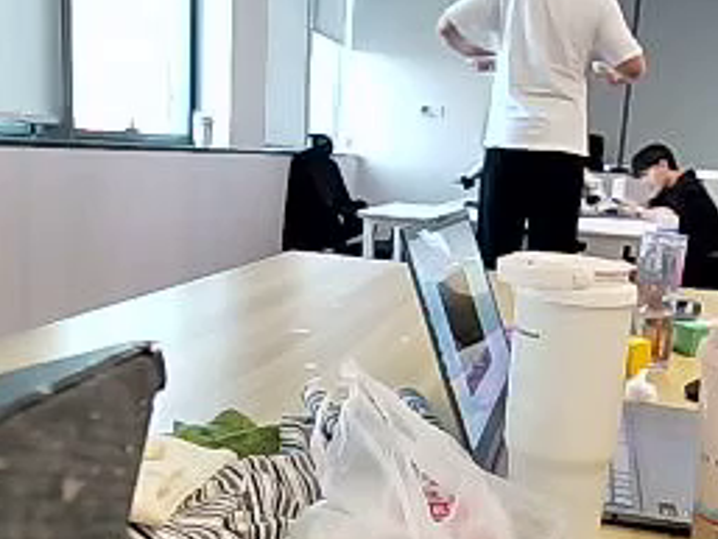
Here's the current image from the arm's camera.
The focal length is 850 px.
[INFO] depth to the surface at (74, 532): 0.079 m
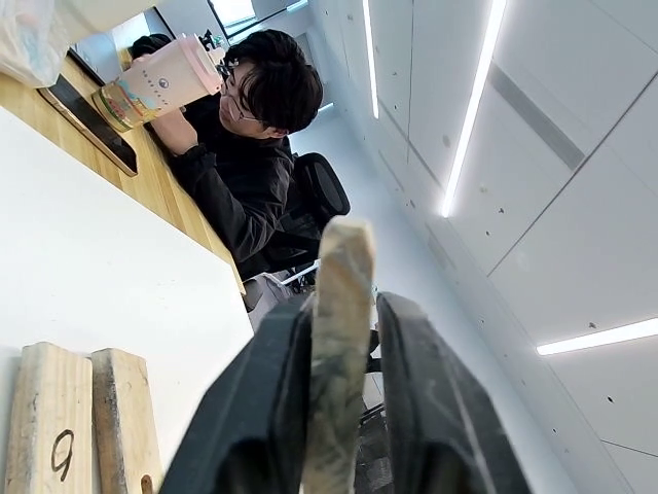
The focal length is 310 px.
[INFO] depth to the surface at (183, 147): 0.637 m
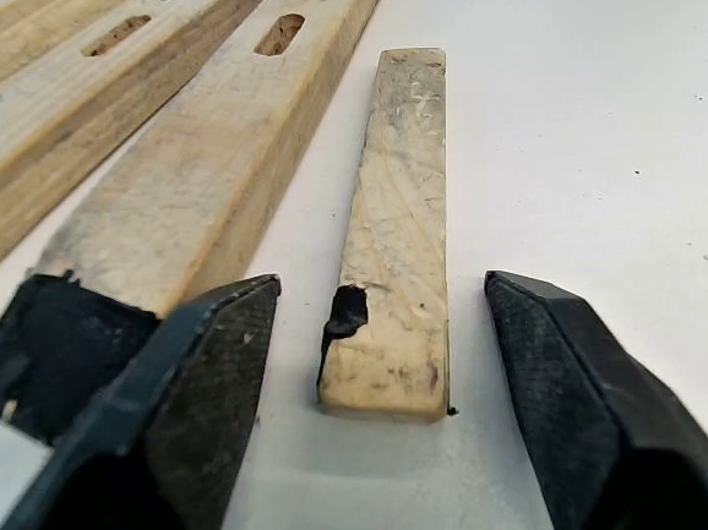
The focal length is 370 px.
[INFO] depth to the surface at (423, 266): 0.088 m
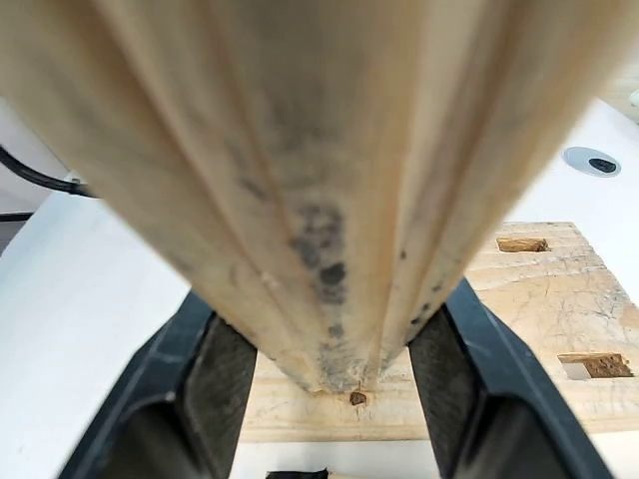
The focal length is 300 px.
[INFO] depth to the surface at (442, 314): 0.064 m
